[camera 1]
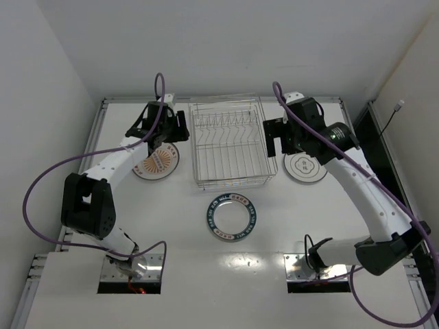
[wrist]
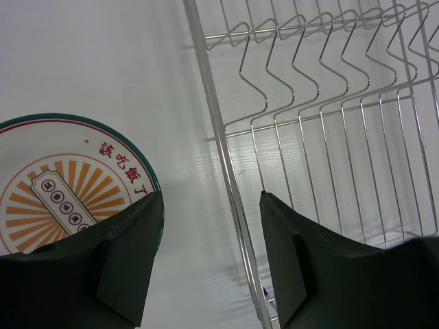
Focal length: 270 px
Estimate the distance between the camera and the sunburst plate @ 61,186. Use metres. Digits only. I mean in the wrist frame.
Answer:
0.267
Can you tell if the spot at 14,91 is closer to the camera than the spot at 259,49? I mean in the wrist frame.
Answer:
Yes
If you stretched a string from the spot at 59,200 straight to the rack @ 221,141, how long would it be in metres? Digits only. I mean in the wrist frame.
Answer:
0.178
